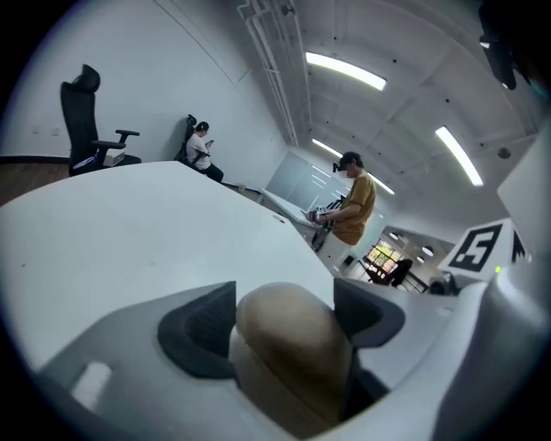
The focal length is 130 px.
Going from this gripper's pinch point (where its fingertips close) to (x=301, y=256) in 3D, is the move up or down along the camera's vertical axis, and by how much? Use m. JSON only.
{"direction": "down", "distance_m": 0.056}

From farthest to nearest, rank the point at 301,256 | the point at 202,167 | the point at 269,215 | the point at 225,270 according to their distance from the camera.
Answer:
the point at 202,167 → the point at 269,215 → the point at 301,256 → the point at 225,270

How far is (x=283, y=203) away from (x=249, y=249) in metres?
0.97

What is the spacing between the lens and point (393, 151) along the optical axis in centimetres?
282.0

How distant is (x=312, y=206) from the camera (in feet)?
16.48

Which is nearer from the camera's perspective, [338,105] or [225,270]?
[225,270]

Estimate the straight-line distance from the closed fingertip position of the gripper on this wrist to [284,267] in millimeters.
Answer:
159

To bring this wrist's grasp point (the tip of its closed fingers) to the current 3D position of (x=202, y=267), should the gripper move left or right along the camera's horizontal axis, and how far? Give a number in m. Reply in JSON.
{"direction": "left", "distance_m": 0.106}

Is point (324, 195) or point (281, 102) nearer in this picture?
point (281, 102)

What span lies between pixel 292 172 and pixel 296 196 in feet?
3.33

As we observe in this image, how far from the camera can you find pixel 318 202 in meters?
4.95

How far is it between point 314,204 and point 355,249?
254.5cm

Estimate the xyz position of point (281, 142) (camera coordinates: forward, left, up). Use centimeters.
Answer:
(455.7, 0.9, 290.0)

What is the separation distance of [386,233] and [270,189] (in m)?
5.93

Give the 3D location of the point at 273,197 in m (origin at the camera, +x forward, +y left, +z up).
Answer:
(1.153, 0.071, 0.186)

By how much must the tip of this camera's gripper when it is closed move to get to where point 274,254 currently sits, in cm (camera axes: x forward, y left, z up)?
(17.5, 2.4, -2.8)

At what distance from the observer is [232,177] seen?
349.6 centimetres

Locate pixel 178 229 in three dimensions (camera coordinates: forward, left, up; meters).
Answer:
(0.167, 0.156, -0.017)

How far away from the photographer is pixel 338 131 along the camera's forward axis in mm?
3805

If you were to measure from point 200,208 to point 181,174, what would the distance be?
0.21 meters

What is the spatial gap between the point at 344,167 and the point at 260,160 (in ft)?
11.97

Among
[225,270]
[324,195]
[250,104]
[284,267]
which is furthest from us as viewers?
[324,195]

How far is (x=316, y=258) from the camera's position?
40.7 cm

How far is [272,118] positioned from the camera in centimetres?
331.9

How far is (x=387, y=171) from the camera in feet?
12.25

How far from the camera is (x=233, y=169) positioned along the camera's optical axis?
3.31 meters
